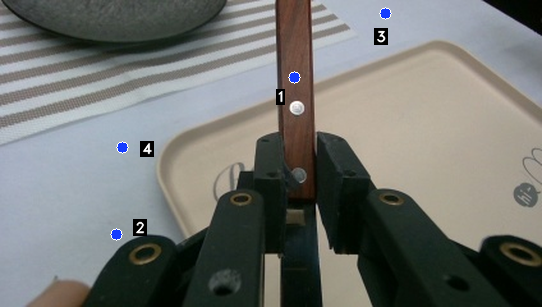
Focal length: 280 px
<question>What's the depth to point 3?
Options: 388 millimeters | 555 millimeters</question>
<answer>388 millimeters</answer>
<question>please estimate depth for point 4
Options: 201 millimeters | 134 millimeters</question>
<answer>201 millimeters</answer>
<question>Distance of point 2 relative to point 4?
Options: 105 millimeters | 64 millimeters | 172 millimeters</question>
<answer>64 millimeters</answer>
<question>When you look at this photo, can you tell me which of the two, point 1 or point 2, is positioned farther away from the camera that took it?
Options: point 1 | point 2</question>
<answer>point 2</answer>
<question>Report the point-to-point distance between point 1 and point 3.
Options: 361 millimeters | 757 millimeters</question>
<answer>361 millimeters</answer>
